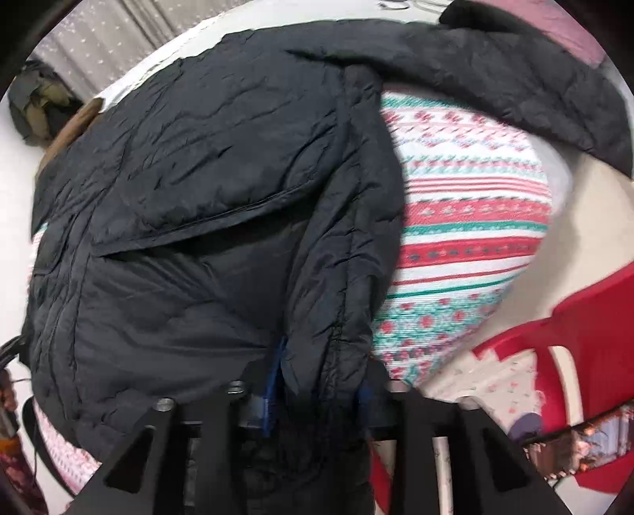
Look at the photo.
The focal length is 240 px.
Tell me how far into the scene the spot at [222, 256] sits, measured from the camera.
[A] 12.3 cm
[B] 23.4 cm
A
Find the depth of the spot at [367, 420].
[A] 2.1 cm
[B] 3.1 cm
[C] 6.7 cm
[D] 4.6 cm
C
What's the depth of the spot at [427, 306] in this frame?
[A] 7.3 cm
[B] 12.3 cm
B
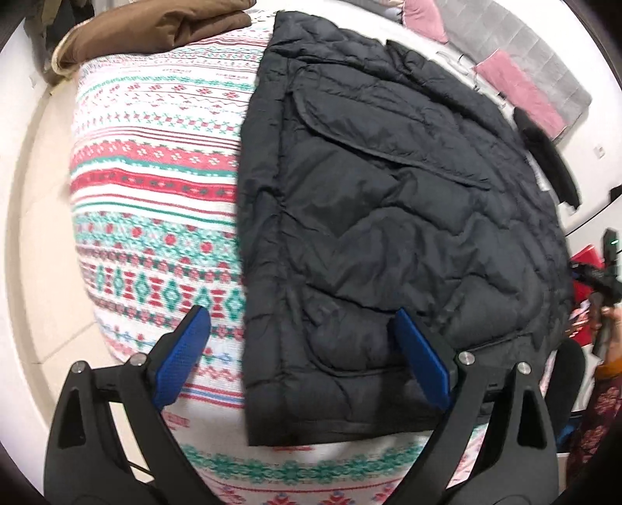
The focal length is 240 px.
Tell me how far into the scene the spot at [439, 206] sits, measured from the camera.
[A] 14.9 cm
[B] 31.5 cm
A
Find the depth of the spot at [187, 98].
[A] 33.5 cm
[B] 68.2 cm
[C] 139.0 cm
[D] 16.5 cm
D
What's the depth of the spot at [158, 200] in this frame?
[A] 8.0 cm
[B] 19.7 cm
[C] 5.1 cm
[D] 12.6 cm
D
